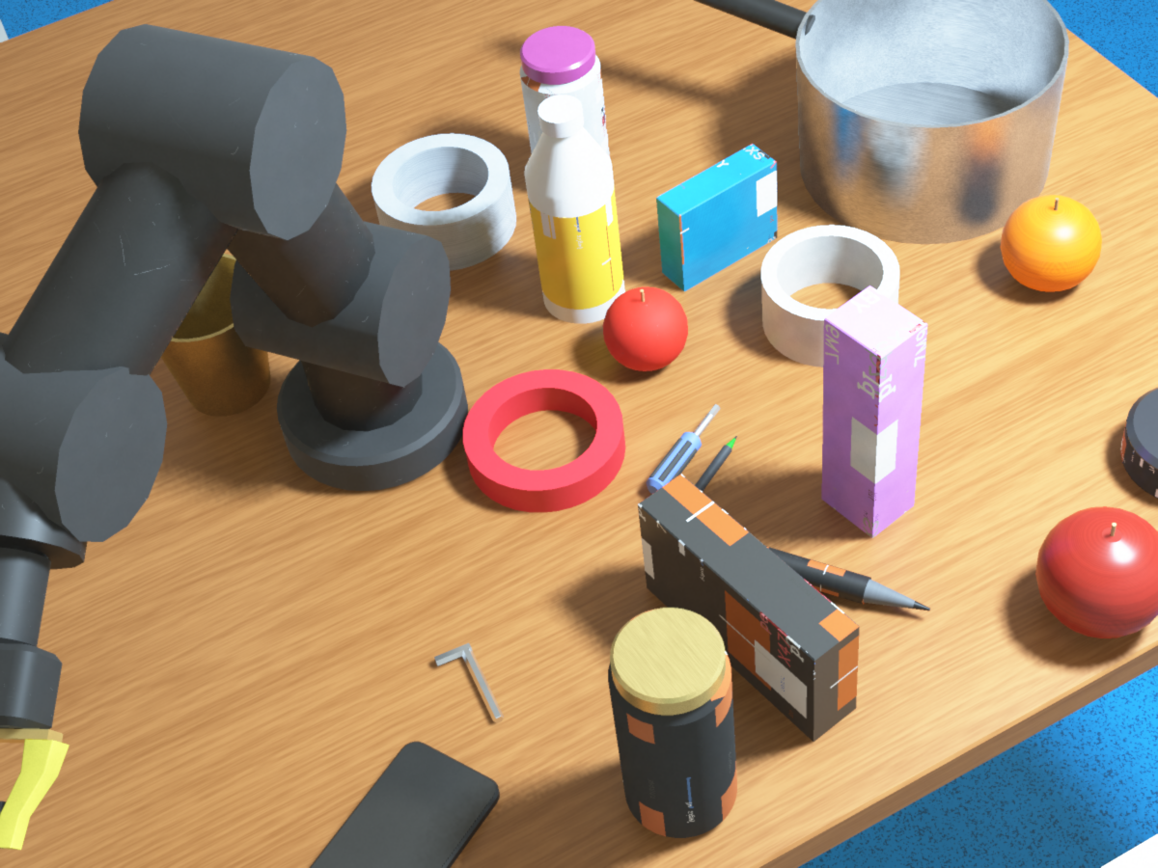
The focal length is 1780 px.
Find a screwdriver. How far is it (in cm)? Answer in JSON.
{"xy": [679, 454], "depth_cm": 121.2}
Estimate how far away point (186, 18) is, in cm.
163.4
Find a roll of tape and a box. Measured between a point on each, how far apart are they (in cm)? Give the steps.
Roll of tape: at (445, 175), depth ≈ 142.4 cm
Box: at (718, 217), depth ≈ 130.8 cm
Difference in the image plane ≈ 21.5 cm
Depth difference = 142.4 - 130.8 = 11.6 cm
Total distance = √(difference in the image plane² + depth difference²) = √(21.5² + 11.6²) = 24.4 cm
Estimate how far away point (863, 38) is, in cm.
142.7
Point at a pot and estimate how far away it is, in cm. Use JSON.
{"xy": [927, 86], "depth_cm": 146.4}
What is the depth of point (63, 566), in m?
1.010
